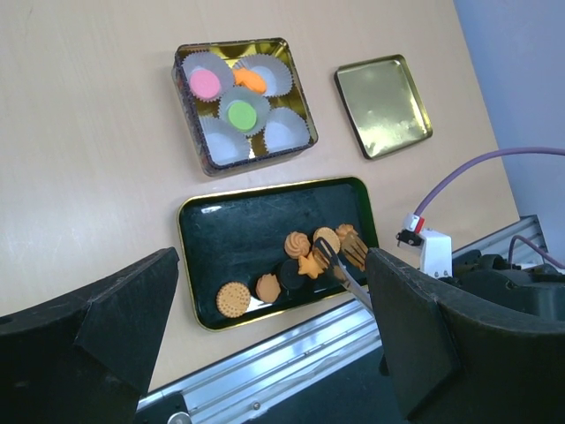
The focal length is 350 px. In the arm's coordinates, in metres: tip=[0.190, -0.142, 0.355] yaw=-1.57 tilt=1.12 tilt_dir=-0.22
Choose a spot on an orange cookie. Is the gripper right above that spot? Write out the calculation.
Orange cookie: pixel (234, 296)
Going straight down, the gripper lands at: (178, 272)
Offset right in the image ~ 0.075 m
Offset up in the image ~ -0.033 m
Image right, in the arm's axes = (cos(yaw), sin(yaw)) = (cos(-1.57), sin(-1.57)) = (0.001, -1.000)
Image up, in the arm's axes = (-sin(yaw), cos(yaw)) = (1.000, 0.001)
Move = offset right * image right + offset up * image up = 0.075 * (0.001, -1.000) + (-0.033) * (1.000, 0.001) = (-0.033, -0.075) m
New position = tip + move = (0.190, -0.142) + (-0.033, -0.075) = (0.157, -0.217) m
Length of the move = sqrt((-0.033)**2 + (-0.075)**2) = 0.082 m
Lined up (within 0.02 m)? 0.082 >= 0.02, so no
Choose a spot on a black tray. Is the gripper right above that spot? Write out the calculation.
Black tray: pixel (234, 233)
Going straight down, the gripper lands at: (178, 272)
Offset right in the image ~ 0.076 m
Offset up in the image ~ 0.055 m
Image right, in the arm's axes = (cos(yaw), sin(yaw)) = (cos(-1.57), sin(-1.57)) = (0.001, -1.000)
Image up, in the arm's axes = (-sin(yaw), cos(yaw)) = (1.000, 0.001)
Move = offset right * image right + offset up * image up = 0.076 * (0.001, -1.000) + 0.055 * (1.000, 0.001) = (0.055, -0.076) m
New position = tip + move = (0.190, -0.142) + (0.055, -0.076) = (0.245, -0.218) m
Length of the move = sqrt(0.055**2 + (-0.076)**2) = 0.094 m
Lined up (within 0.02 m)? 0.094 >= 0.02, so no
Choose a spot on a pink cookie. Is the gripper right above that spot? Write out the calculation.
Pink cookie: pixel (205, 84)
Going straight down, the gripper lands at: (178, 272)
Offset right in the image ~ 0.022 m
Offset up in the image ~ 0.265 m
Image right, in the arm's axes = (cos(yaw), sin(yaw)) = (cos(-1.57), sin(-1.57)) = (0.001, -1.000)
Image up, in the arm's axes = (-sin(yaw), cos(yaw)) = (1.000, 0.001)
Move = offset right * image right + offset up * image up = 0.022 * (0.001, -1.000) + 0.265 * (1.000, 0.001) = (0.265, -0.022) m
New position = tip + move = (0.190, -0.142) + (0.265, -0.022) = (0.455, -0.164) m
Length of the move = sqrt(0.265**2 + (-0.022)**2) = 0.266 m
Lined up (within 0.02 m)? 0.266 >= 0.02, so no
